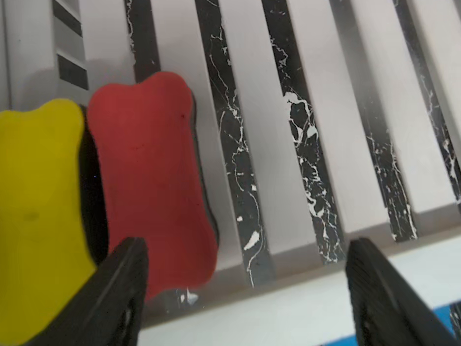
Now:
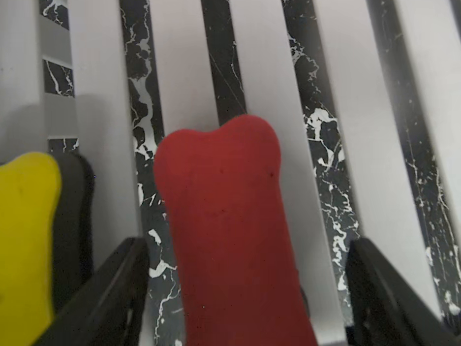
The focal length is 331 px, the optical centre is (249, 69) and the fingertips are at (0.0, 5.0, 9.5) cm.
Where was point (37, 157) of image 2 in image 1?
[62, 102]
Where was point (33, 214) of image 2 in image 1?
[61, 147]
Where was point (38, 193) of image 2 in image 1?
[64, 130]
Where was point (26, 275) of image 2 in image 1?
[58, 196]
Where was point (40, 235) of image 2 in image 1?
[68, 164]
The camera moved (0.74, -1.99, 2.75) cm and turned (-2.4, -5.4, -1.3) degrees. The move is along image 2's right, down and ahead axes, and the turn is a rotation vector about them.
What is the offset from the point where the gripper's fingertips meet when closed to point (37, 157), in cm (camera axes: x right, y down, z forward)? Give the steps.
Match in image 1: (62, 102)
Lens distortion: small
Without the rotation = (62, 102) rotated by (2.4, 5.4, 1.3) degrees = (101, 83)
Shift in y = 83 - 157 = -74 px
Pixels from centre = 83 - 69 = 14 px
Depth = (focal length * move down - pixels from centre * move ahead) / shift = (331 * (-1.99) - 14 * 2.75) / (-74) = (-658.69 - 38.5) / (-74) = -697.19 / (-74) = 9.4 cm
Right of the camera = (x - centre x) * depth / focal length = (37 - 249) * 9.4 / 331 = -6.0 cm
Down from the camera = (y - centre y) * depth / focal length = (157 - 69) * 9.4 / 331 = 2.5 cm
From the fingertips = (right, down, depth) - fingertips = (-6.0, 2.5, 9.4) - (0.0, 5.0, 9.5) = (-6.0, -2.5, -0.1) cm
Between the fingers? no
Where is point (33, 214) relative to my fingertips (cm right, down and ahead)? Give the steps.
Match in image 1: (61, 147)
Lens distortion: small
Without the rotation = (61, 147) rotated by (2.4, 5.4, 1.3) degrees = (100, 126)
Shift in y = 126 - 214 = -88 px
Pixels from centre = 126 - 69 = 57 px
Depth = (focal length * move down - pixels from centre * move ahead) / shift = (331 * (-1.99) - 57 * 2.75) / (-88) = (-658.69 - 156.75) / (-88) = -815.44 / (-88) = 9.3 cm
Right of the camera ~ -6.1 cm
Down from the camera ~ 3.8 cm
From the fingertips = (right, down, depth) - fingertips = (-6.1, 3.8, 9.3) - (0.0, 5.0, 9.5) = (-6.1, -1.2, -0.2) cm
Between the fingers? no
